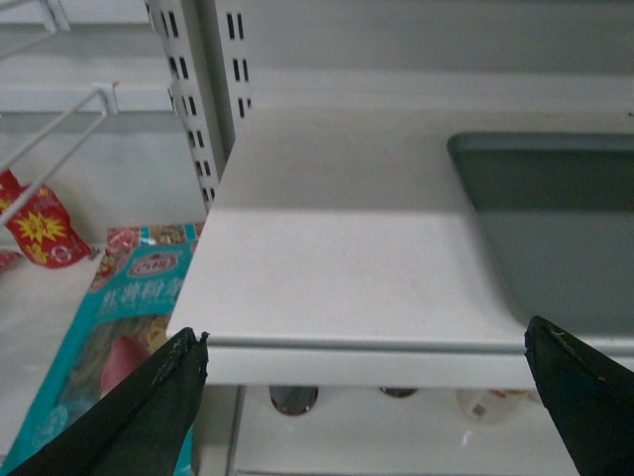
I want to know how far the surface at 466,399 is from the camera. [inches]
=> Around 19.8 in.
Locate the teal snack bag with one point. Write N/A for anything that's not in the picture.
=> 110,328
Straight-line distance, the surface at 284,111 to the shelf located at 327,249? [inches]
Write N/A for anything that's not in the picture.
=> ~10.0 in
